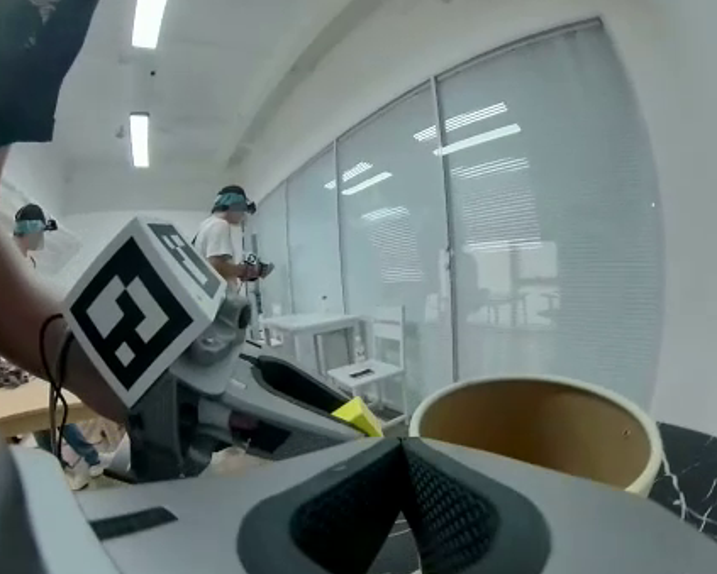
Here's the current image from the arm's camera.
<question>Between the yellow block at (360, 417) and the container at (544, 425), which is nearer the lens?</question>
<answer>yellow block</answer>
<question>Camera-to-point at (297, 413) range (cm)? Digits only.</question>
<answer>14.1</answer>
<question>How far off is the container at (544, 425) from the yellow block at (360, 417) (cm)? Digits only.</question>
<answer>19.4</answer>
